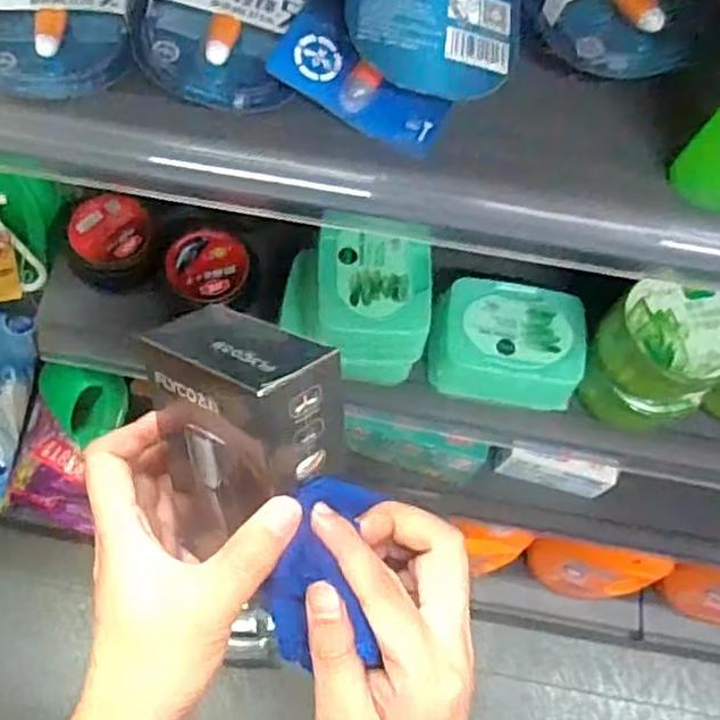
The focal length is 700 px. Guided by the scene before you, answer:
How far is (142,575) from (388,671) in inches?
4.09

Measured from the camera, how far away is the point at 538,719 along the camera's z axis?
127.8cm

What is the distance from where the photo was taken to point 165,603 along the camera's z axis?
10.24 inches

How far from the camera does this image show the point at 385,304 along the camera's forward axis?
571 mm

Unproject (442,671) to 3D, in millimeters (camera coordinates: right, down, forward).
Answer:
(30, 120, 265)

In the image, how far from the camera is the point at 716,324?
0.60 metres

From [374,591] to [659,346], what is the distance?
1.305 feet

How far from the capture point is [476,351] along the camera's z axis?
620 millimetres

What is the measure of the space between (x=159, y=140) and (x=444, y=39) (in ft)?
0.55

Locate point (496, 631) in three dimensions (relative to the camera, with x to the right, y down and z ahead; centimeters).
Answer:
(24.8, 51.2, 130.9)

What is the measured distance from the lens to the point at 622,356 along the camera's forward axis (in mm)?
604

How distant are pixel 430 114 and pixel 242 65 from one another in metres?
0.11

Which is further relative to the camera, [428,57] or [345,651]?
[428,57]

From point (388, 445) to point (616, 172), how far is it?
523 mm

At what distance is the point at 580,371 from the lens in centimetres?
64.0

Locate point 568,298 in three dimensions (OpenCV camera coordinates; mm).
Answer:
(177, -50, 652)

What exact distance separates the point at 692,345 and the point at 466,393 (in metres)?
0.18

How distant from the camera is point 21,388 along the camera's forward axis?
121.5 centimetres

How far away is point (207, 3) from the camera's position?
38.4 cm
